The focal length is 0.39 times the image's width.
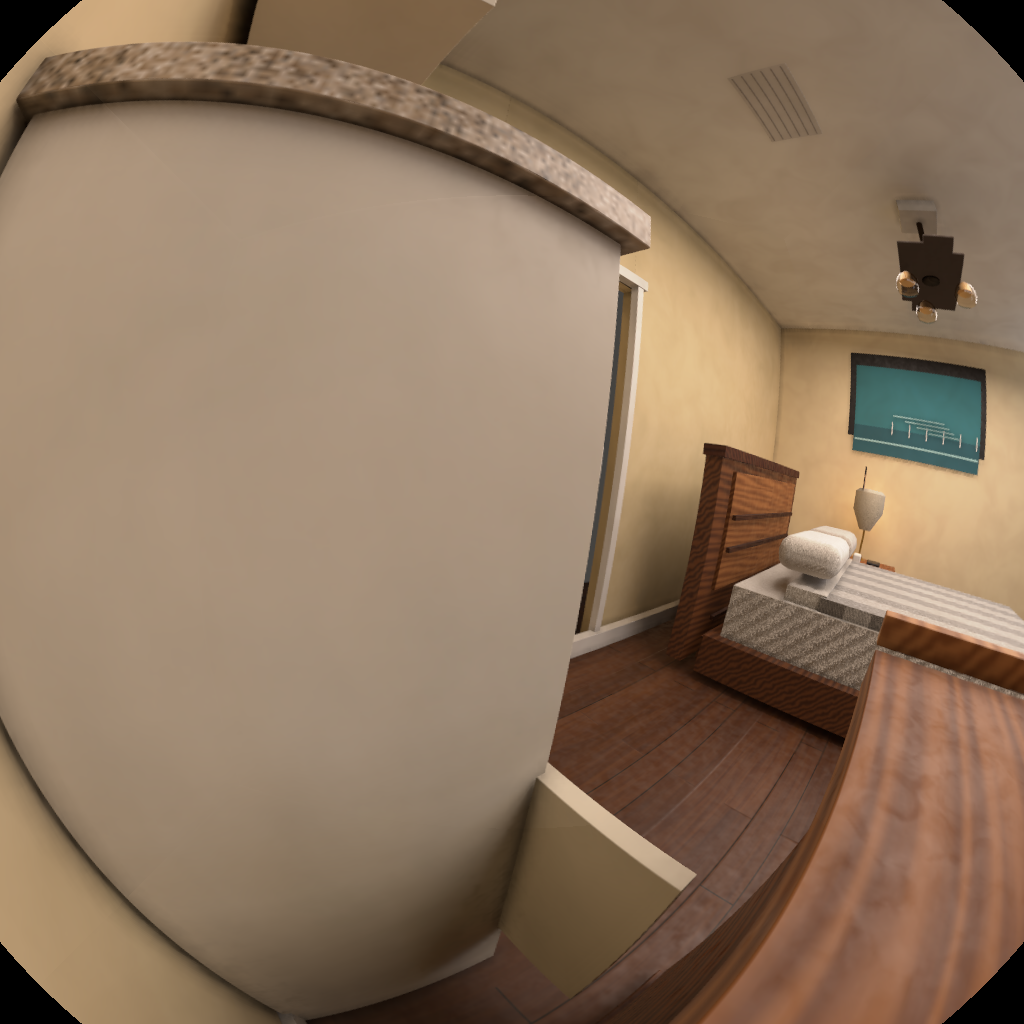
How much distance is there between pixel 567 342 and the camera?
0.974ft

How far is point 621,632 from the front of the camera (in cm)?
238.0

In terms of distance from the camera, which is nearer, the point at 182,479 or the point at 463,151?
the point at 182,479

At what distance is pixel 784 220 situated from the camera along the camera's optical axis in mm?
1764

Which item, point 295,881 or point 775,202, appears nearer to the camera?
point 295,881

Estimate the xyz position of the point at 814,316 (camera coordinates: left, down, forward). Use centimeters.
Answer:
(-313.1, -202.4, 299.9)

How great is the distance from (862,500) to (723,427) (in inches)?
62.76

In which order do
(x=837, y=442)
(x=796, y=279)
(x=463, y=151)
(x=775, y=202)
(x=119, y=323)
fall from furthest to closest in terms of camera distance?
1. (x=837, y=442)
2. (x=796, y=279)
3. (x=775, y=202)
4. (x=463, y=151)
5. (x=119, y=323)

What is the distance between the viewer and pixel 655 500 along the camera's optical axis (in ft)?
8.07

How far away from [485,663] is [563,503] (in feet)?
0.48

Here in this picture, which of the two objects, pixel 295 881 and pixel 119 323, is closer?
pixel 119 323

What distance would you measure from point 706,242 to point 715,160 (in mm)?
1027

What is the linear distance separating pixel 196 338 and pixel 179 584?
0.436ft

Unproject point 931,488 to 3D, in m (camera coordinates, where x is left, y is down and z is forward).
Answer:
(-4.069, -0.228, 2.381)

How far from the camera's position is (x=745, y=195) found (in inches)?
65.91

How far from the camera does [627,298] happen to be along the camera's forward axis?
6.682 feet

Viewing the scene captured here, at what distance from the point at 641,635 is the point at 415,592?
2.52m

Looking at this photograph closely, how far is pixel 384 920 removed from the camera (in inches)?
12.07

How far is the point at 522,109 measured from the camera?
1.31 m

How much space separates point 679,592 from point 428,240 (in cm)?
316.6

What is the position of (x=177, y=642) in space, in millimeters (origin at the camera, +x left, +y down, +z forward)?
(195, 76, 169)

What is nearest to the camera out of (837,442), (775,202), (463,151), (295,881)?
(463,151)

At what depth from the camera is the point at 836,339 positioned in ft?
10.12
